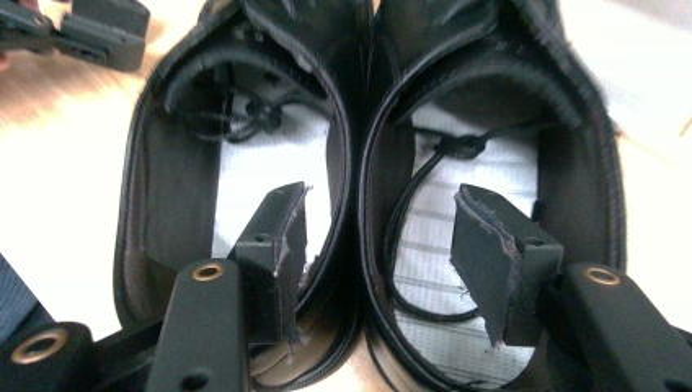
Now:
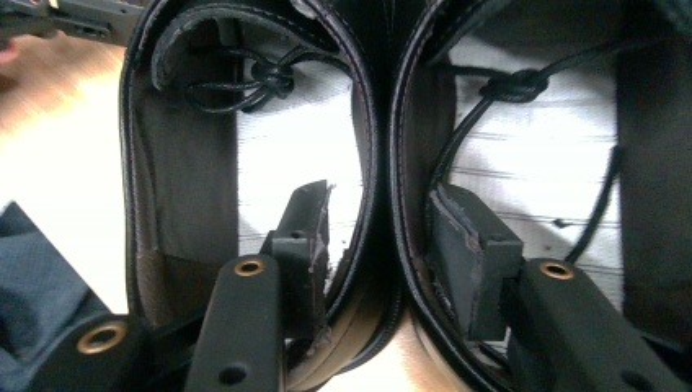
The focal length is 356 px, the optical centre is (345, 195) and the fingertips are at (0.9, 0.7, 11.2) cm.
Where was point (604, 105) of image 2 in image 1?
[529, 168]
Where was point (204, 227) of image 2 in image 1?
[183, 240]
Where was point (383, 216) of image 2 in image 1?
[350, 232]
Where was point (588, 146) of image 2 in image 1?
[516, 198]
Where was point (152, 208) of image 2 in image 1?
[143, 213]
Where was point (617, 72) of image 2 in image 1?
[539, 144]
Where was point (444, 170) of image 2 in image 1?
[402, 210]
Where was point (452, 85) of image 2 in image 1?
[412, 141]
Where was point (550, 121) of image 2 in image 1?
[488, 177]
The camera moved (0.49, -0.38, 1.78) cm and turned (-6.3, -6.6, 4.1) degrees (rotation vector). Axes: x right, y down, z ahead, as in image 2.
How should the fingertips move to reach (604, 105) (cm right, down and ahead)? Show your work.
Match in image 1: (529, 168)
Lens distortion: small, but the point shifts too little to triangulate reliably
Estimated depth ≈ 13.1 cm
Right of the camera ≈ 9.7 cm
Down from the camera ≈ -3.4 cm
Offset = (right, down, depth) - fingertips = (9.7, -3.4, 13.1) - (0.9, 0.7, 11.2) = (8.8, -4.1, 1.9) cm
Between the fingers? no
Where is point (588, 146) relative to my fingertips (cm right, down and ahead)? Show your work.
Match in image 1: (516, 198)
Lens distortion: small, but the point shifts too little to triangulate reliably
Estimated depth ≈ 13.2 cm
Right of the camera = (x - centre x) · depth / focal length = (588 - 345) · 13.2 / 356 = 9.0 cm
Down from the camera = (y - centre y) · depth / focal length = (146 - 195) · 13.2 / 356 = -1.8 cm
Offset = (right, down, depth) - fingertips = (9.0, -1.8, 13.2) - (0.9, 0.7, 11.2) = (8.1, -2.5, 2.0) cm
Between the fingers? no
